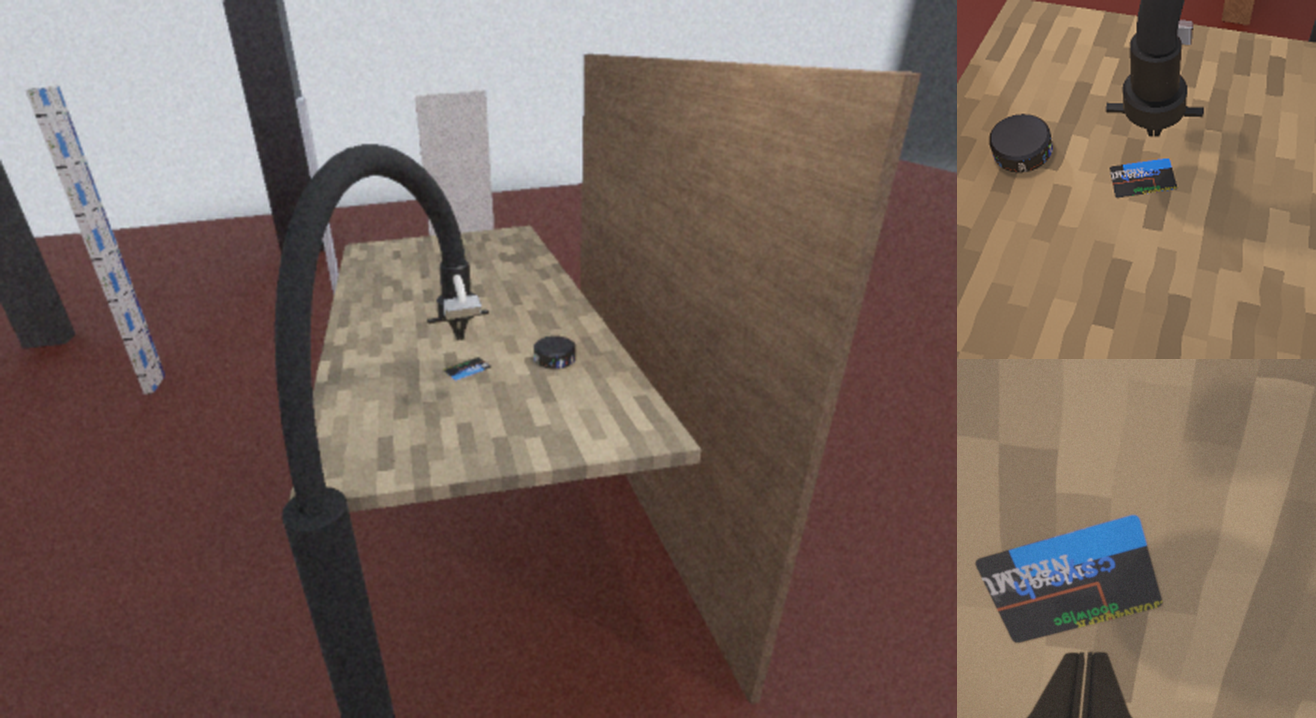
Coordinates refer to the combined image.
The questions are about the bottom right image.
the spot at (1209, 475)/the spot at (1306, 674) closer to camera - The spot at (1209, 475).
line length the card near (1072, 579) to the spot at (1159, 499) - 6 cm.
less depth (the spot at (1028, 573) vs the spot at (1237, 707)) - The spot at (1028, 573).
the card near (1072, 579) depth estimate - 18 cm.
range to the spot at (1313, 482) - 17 cm.
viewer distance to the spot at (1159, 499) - 17 cm.
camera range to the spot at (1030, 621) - 19 cm.
